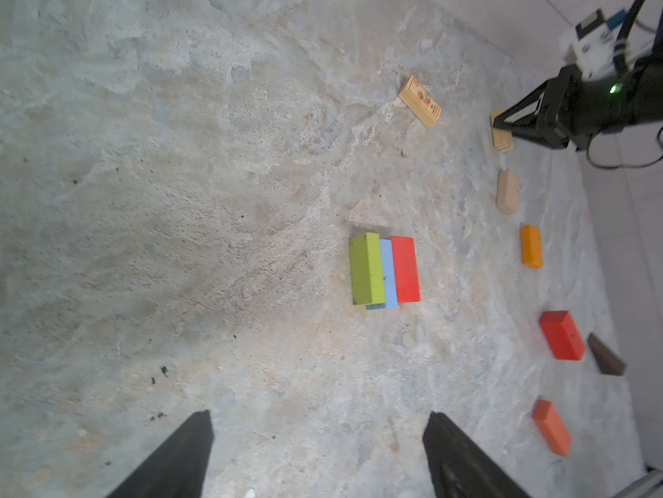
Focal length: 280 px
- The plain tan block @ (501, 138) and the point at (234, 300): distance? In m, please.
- ~0.474 meters.
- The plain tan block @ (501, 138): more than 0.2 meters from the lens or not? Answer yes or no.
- Yes.
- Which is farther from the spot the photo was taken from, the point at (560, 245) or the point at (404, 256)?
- The point at (560, 245).
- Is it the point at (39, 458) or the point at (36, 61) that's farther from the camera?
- The point at (36, 61).
